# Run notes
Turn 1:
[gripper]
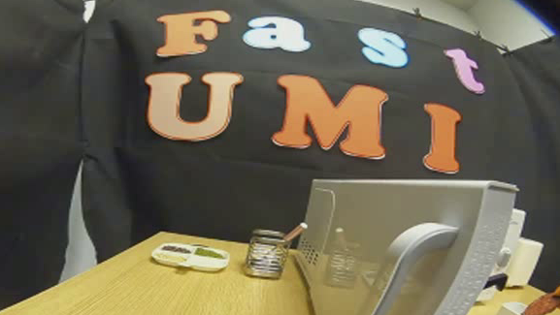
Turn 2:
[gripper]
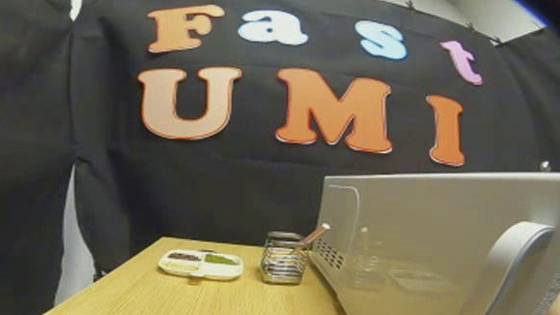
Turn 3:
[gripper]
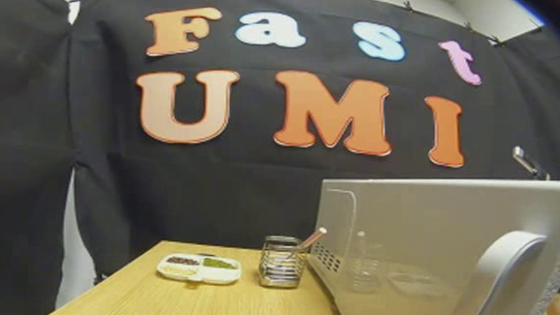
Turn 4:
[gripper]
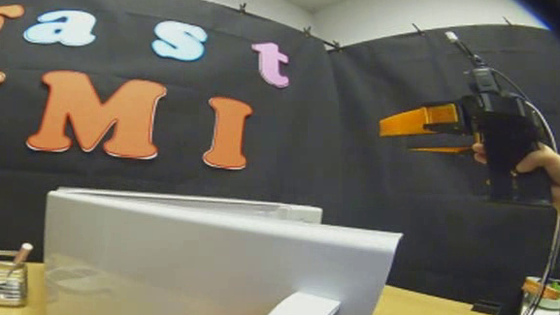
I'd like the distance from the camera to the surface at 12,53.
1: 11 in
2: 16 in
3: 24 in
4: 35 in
3
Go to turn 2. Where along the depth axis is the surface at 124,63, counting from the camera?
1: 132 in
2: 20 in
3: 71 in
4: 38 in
4
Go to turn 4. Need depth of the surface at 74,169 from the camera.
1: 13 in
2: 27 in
2
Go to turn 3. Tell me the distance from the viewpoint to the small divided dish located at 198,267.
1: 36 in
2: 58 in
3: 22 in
3
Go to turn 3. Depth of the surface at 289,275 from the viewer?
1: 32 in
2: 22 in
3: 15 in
2
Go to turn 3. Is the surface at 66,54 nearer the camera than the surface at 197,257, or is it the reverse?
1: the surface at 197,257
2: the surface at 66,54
1
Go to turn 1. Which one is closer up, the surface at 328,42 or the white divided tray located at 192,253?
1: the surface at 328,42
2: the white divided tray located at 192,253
2
